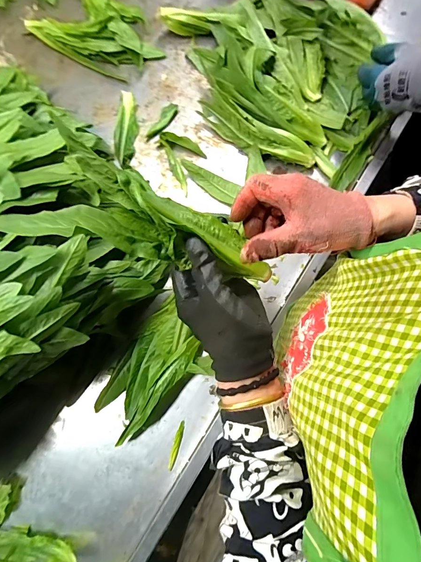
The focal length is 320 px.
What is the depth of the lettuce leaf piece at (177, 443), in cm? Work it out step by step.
Edges: (183, 420), (169, 470)
True size: about 7.4 cm
Apparent size = sqrt((183 - 169)^2 + (470 - 420)^2) = 52 px
Distance = focal length * true size / apparent size = 320 * 7.4 / 52 = 45.5 cm
